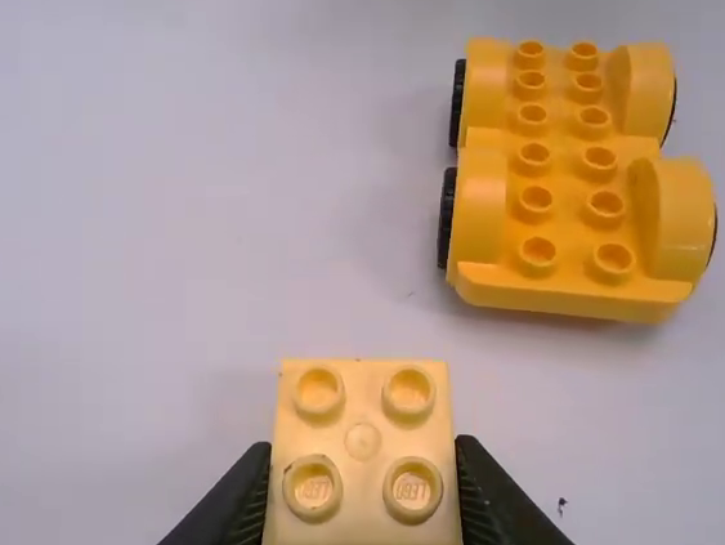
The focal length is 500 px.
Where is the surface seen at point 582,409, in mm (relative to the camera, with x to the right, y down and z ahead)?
(51, 31, 115)

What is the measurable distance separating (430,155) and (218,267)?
7.7cm

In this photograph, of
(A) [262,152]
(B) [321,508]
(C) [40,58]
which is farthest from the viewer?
(C) [40,58]

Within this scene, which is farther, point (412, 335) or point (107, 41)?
point (107, 41)

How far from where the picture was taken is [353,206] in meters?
0.156

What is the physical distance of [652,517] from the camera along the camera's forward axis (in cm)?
10.1

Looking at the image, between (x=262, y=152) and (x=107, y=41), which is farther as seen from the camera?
(x=107, y=41)

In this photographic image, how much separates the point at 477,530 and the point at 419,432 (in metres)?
0.019

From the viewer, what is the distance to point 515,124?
0.457ft

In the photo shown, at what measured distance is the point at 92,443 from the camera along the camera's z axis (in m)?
0.117

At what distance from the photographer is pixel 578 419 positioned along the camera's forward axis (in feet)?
0.372

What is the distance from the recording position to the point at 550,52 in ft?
0.521

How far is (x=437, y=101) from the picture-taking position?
183 millimetres

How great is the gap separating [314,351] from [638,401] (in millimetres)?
78

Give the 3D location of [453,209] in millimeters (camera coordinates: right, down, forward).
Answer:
(21, -14, 116)

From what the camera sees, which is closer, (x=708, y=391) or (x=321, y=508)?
(x=321, y=508)

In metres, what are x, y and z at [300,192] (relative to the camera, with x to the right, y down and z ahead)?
(-0.020, -0.025, 0.161)

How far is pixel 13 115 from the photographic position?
7.76 inches

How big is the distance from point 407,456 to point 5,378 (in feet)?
0.364

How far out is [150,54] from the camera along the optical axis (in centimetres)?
21.5

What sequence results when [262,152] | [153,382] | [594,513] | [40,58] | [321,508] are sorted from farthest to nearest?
1. [40,58]
2. [262,152]
3. [153,382]
4. [594,513]
5. [321,508]

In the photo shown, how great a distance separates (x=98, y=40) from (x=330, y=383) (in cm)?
21.4

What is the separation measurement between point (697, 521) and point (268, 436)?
0.092m
